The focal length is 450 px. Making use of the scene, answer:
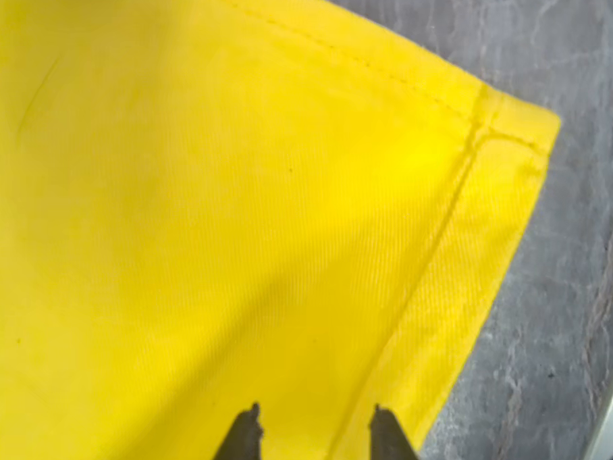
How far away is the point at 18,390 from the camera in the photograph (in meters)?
0.15

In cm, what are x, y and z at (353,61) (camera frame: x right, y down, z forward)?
(1.5, -5.0, 13.8)

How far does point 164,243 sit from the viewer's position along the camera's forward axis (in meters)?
0.14

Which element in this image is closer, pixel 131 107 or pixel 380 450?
pixel 380 450

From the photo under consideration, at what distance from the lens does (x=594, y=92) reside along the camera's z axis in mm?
146

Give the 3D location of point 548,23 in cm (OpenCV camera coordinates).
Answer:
(7.9, -6.3, 14.2)

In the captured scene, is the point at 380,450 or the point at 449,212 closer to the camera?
the point at 380,450

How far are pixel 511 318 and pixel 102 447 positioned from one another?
0.14 m

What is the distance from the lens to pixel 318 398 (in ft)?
0.50

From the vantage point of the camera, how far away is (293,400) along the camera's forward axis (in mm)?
154

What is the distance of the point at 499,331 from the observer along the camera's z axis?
0.518 ft

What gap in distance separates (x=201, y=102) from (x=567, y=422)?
160mm

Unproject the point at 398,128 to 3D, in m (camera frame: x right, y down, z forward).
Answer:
(0.029, -0.030, 0.141)

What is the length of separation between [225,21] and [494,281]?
116 millimetres

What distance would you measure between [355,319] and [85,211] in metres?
0.09

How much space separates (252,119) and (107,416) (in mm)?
100

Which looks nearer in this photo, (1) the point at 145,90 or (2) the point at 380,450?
(2) the point at 380,450

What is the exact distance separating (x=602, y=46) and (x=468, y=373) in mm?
111

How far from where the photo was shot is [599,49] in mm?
144

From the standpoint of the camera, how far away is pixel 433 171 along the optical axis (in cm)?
14.2

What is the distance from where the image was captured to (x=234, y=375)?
0.502ft
